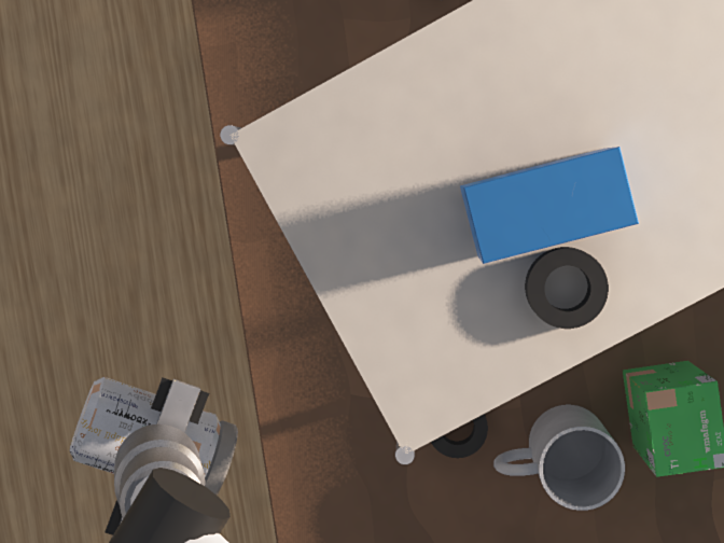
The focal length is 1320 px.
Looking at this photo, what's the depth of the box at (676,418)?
Roughly 1.118 meters from the viewpoint.
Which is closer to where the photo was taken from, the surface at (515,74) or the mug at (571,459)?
It looks like the surface at (515,74) is nearer.
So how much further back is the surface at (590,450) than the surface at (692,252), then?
0.315 meters, approximately.
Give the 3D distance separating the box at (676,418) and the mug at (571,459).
It comes to 0.153 meters.
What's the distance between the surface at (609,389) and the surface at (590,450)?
Just about 0.060 meters.
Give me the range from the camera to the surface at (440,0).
The depth is 1.216 meters.
